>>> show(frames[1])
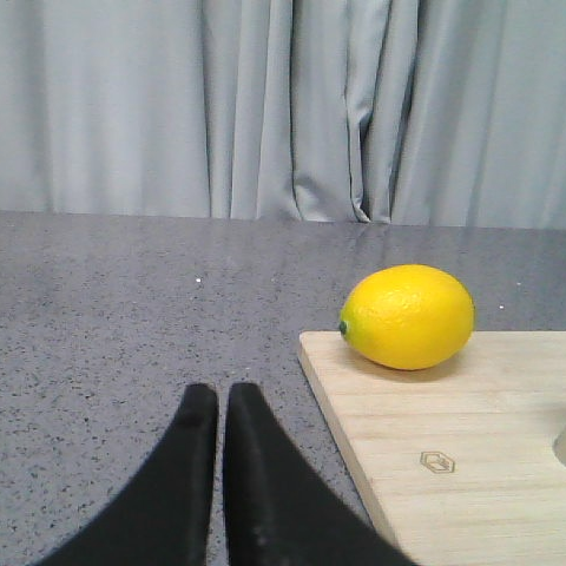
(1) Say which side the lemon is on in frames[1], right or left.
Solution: Right.
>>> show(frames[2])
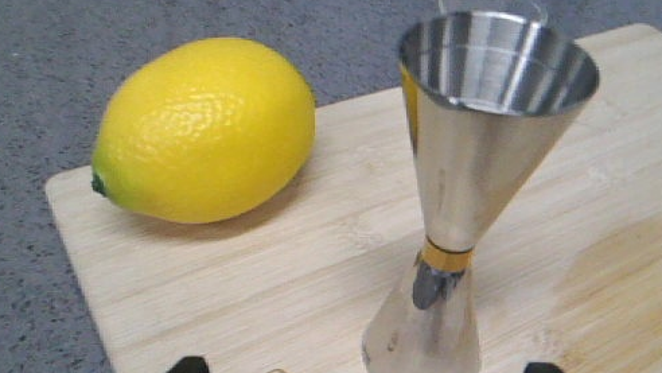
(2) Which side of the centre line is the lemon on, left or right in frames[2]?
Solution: Left.
